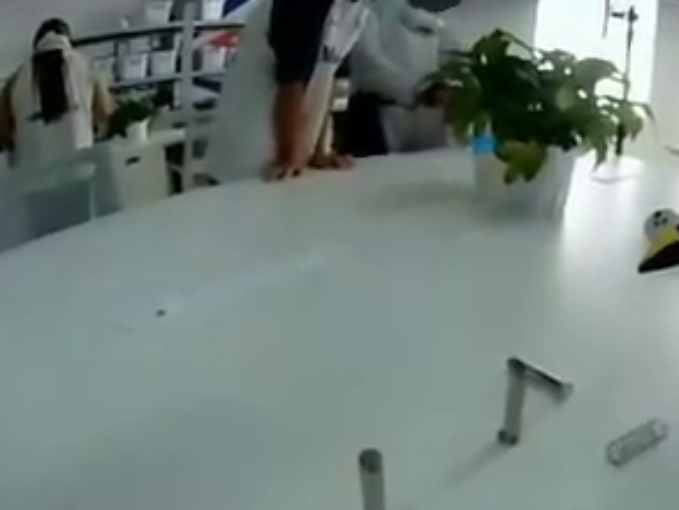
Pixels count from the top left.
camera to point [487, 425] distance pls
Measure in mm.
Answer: 306 millimetres or so.
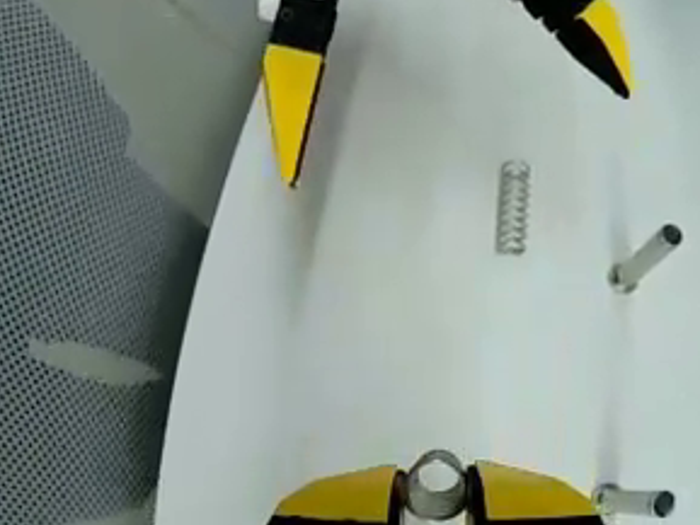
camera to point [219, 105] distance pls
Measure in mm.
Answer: 314 millimetres or so.
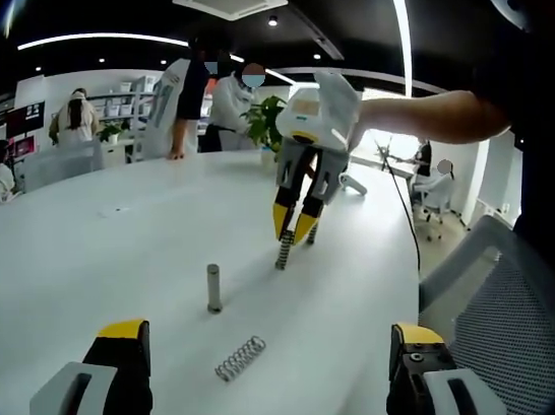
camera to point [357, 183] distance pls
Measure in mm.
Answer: 738 millimetres or so.
